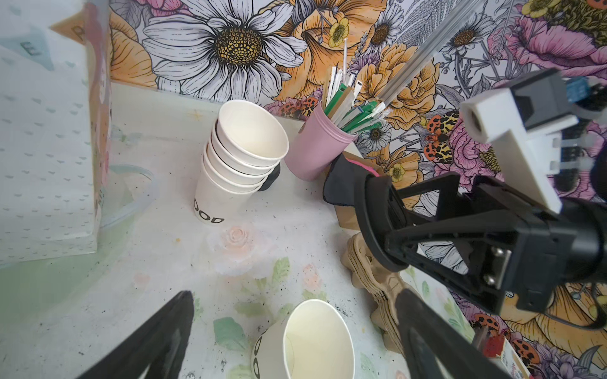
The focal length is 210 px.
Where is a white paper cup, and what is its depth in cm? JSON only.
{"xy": [251, 135], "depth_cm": 27.5}
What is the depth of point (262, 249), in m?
0.367
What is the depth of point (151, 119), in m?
0.400
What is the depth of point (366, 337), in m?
0.387
